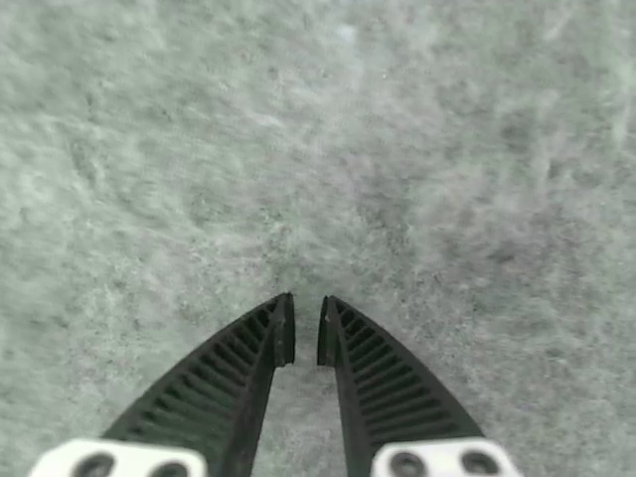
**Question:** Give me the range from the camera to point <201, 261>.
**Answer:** Roughly 5.0 inches from the viewpoint.

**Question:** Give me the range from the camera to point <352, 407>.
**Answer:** Roughly 3.4 inches from the viewpoint.

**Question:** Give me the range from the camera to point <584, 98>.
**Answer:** Roughly 5.3 inches from the viewpoint.

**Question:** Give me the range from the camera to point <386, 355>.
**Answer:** Roughly 4.0 inches from the viewpoint.

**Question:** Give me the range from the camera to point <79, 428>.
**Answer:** Roughly 5.0 inches from the viewpoint.

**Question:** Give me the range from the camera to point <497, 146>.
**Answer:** Roughly 5.3 inches from the viewpoint.

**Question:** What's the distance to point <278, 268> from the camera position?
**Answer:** Point <278, 268> sits about 5.1 inches away.

